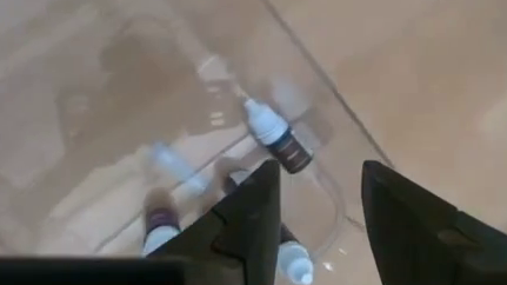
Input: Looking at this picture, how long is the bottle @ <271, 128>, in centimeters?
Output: 4.9 centimeters
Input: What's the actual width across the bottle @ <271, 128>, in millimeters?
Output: 18 millimeters
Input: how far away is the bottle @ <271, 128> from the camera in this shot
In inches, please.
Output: 8.1 inches
